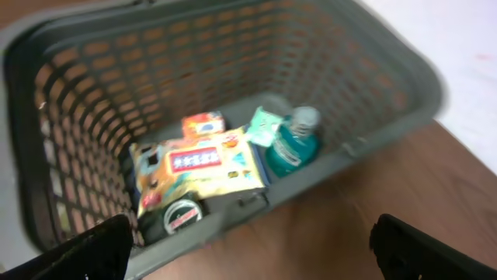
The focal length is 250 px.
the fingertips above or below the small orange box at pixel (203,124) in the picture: below
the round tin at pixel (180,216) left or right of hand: left
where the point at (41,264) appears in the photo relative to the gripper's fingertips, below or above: below
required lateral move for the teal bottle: right
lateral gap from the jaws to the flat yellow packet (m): left 0.09
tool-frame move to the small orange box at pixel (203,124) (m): left 0.09, down 0.10, forward 0.36
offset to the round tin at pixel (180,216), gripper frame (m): left 0.11, down 0.20, forward 0.23
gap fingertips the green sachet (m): 0.40
